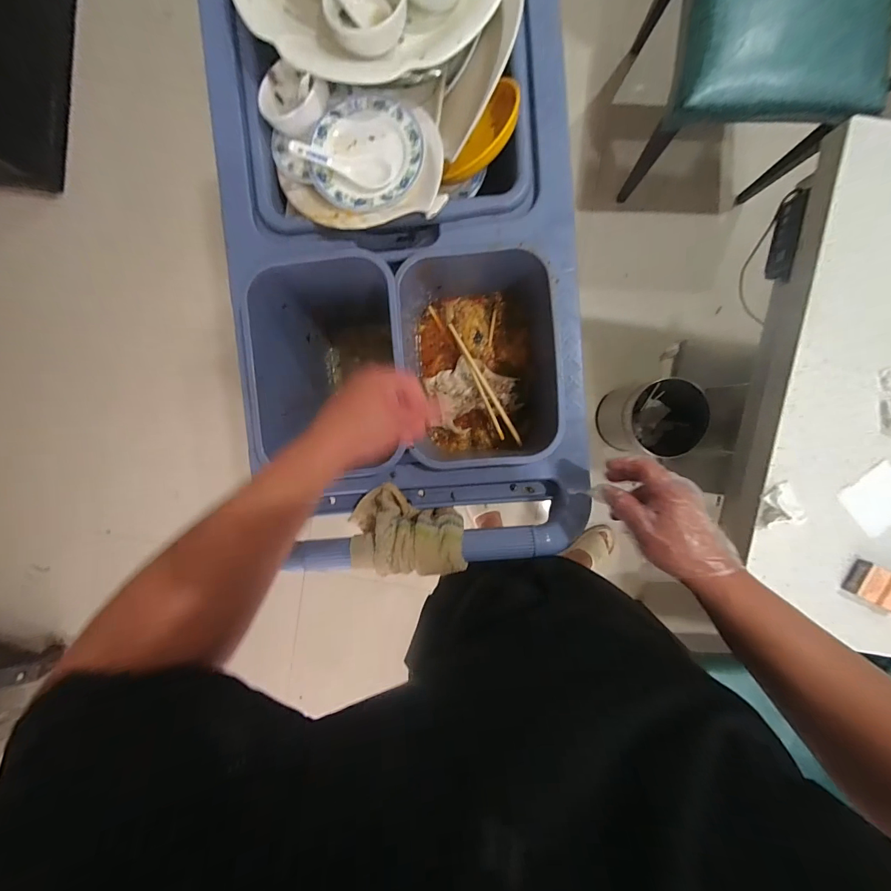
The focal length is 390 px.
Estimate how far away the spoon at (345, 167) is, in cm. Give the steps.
Edge pixels: (285, 151), (392, 172)
True size across the view ≈ 14.1 cm
Size in pixels = √((392 − 285)² + (172 − 151)²) = 109 px
Depth = focal length × true size / size in pixels = 390 × 14.1 / 109 = 50.4 cm
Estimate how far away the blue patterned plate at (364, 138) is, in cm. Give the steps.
Edge pixels: (366, 95), (366, 212)
True size across the view ≈ 15.3 cm
Size in pixels = 212 − 95 = 117 px
Depth = focal length × true size / size in pixels = 390 × 15.3 / 117 = 51.0 cm
